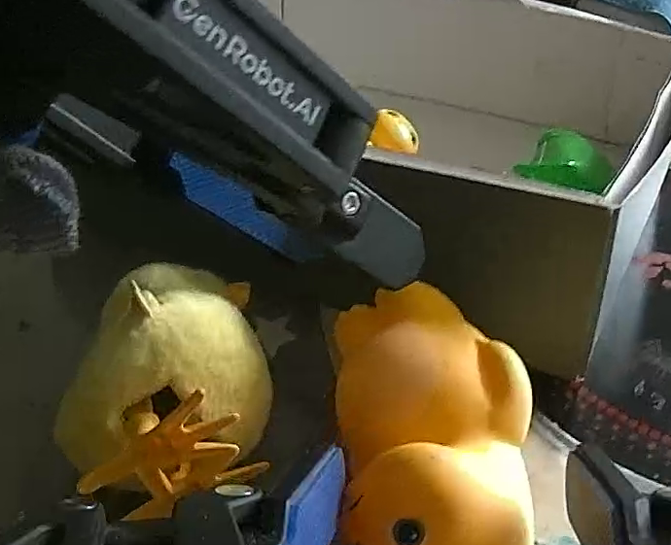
Input: In this photo, does pixel (x=299, y=417) lie less than 16 cm from the point the shot was taken from? (yes/no)
Output: no
Input: How far away from the viewer does pixel (x=545, y=476) sit?
Output: 20.3 cm
Input: Distance from camera to pixel (x=260, y=307): does it exceed 17 cm? (yes/no)
Output: yes
